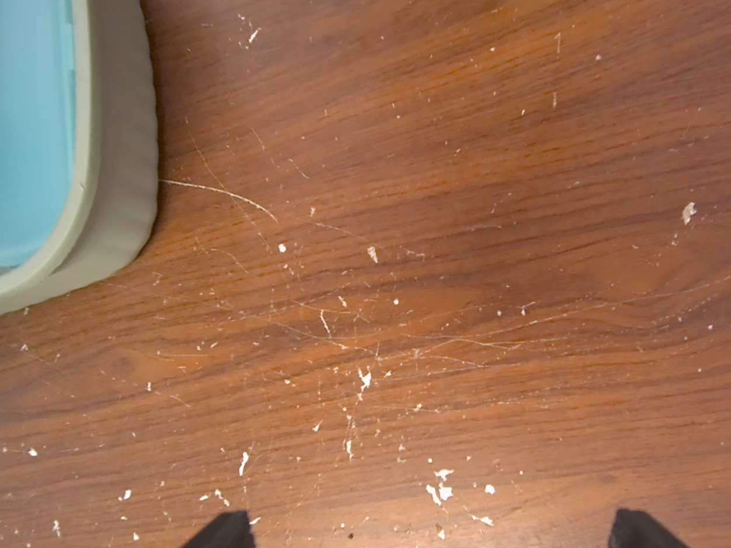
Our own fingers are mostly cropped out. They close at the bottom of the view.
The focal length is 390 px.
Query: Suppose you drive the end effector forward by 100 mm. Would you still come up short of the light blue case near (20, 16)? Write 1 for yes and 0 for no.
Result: 1
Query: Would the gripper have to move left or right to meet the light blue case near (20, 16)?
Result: Left.
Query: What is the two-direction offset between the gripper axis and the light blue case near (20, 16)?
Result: Left by 237 mm and up by 131 mm.
